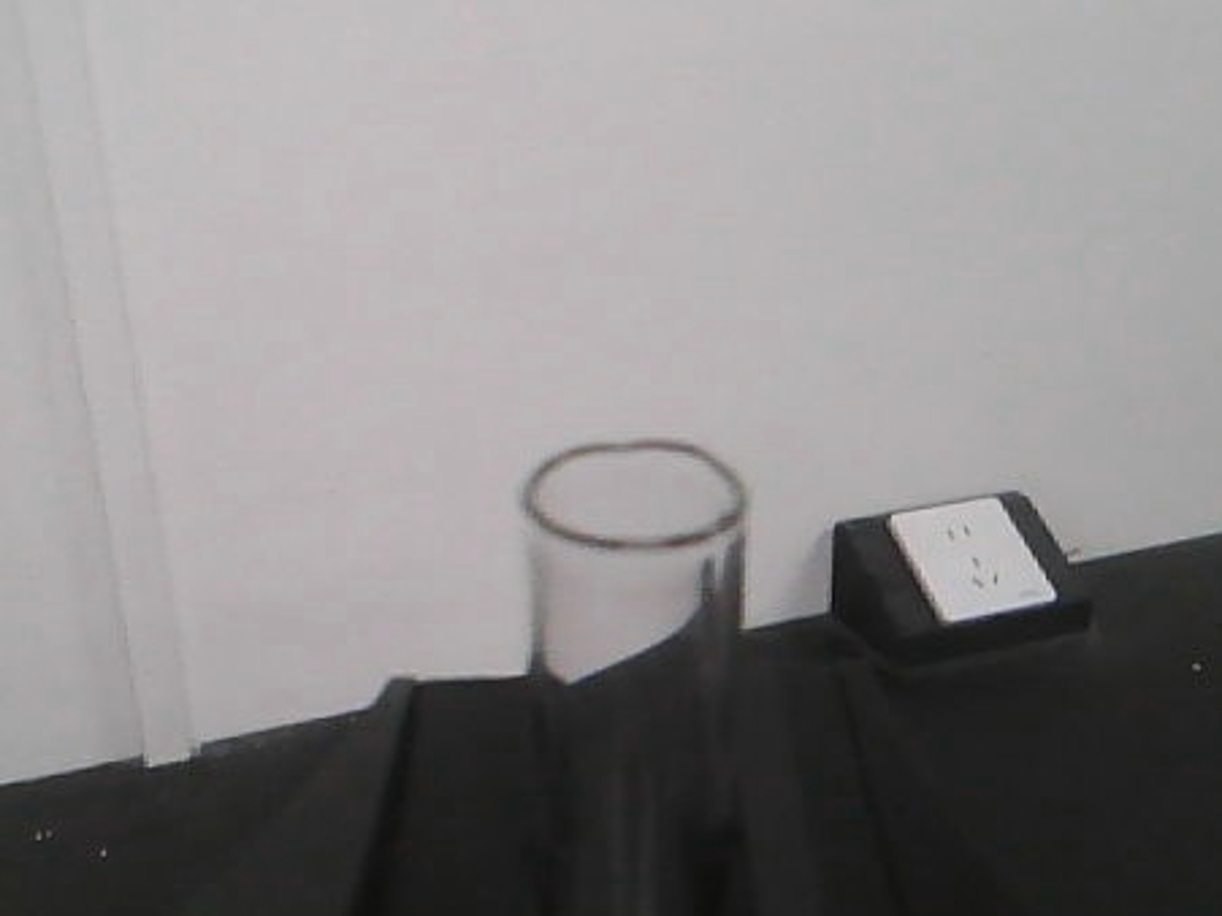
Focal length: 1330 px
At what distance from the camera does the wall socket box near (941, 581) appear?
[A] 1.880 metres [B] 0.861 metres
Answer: B
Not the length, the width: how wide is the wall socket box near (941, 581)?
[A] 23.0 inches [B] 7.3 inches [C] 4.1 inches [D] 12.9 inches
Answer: C
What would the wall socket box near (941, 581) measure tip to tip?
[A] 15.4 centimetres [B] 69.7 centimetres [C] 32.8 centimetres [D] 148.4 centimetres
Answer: A
